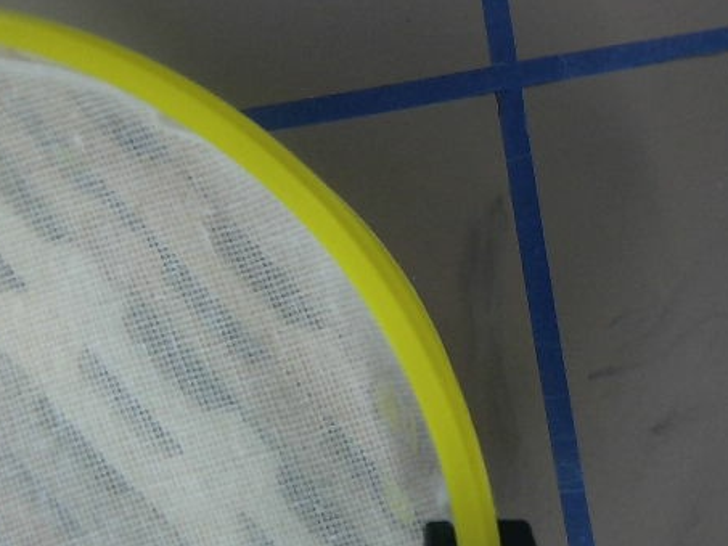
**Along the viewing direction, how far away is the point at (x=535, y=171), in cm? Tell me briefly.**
From the lens, the point at (x=535, y=171) is about 28.1 cm away.

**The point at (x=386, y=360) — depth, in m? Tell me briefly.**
From the lens, the point at (x=386, y=360) is about 0.156 m away.

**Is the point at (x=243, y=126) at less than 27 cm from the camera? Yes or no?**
Yes

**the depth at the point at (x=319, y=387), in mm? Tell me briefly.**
The camera sees the point at (x=319, y=387) at a depth of 165 mm.

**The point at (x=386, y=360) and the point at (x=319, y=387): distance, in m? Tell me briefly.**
Measured point to point, the point at (x=386, y=360) and the point at (x=319, y=387) are 0.018 m apart.

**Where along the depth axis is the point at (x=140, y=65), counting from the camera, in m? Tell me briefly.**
The point at (x=140, y=65) appears at a camera distance of 0.132 m.

